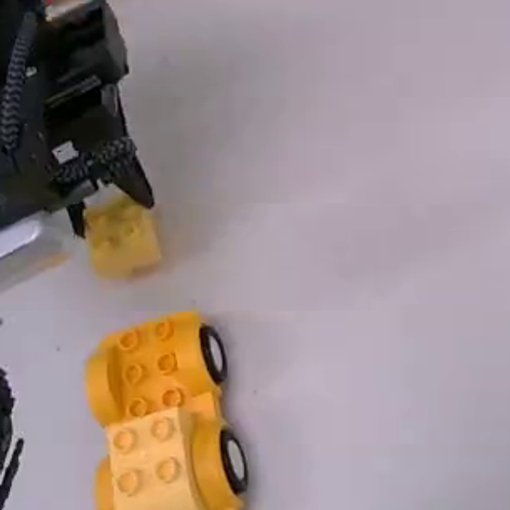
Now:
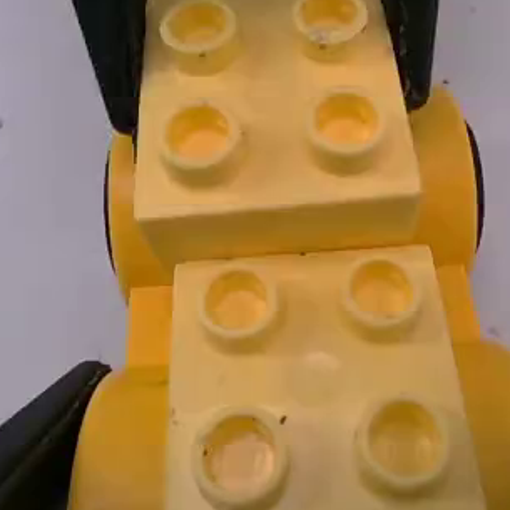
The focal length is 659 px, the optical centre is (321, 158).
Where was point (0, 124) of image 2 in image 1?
[57, 347]
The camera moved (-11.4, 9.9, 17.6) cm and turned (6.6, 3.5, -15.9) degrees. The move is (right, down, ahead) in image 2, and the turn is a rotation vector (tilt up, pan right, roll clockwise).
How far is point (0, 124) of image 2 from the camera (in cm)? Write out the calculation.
Match in image 1: (57, 347)
Lens distortion: small
Corrected for the turn = (57, 347) rotated by (-6.6, -3.5, 15.9) degrees = (-57, 346)
Parallax in y = 346 - 124 = 222 px
Pixels from centre = 346 - 158 = 188 px
Depth = (focal length * move down - pixels from centre * move ahead) / parallax = (659 * 9.9 - 188 * 17.6) / 222 = (6524.1 - 3308.8) / 222 = 3215.3 / 222 = 14.5 cm
